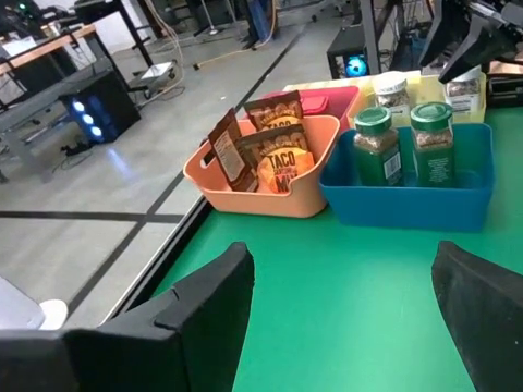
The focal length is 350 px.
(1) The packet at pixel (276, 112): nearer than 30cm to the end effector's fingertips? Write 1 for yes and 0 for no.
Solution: 0
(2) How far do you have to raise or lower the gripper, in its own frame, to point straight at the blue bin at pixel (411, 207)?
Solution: 8.8cm down
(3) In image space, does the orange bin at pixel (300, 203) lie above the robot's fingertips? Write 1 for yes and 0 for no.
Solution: 1
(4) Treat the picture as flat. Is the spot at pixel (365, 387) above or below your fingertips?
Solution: below
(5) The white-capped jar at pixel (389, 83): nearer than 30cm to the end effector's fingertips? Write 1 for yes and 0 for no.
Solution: 0
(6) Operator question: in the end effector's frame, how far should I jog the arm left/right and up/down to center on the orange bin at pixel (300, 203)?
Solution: 2.4cm to the left, 10.6cm down
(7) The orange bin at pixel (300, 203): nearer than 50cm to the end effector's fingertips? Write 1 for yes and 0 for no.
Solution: 1
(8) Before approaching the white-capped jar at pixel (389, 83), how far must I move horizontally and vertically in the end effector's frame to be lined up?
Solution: 9.9cm to the right, 4.0cm up
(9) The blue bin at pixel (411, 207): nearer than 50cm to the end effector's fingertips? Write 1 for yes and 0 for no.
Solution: 1
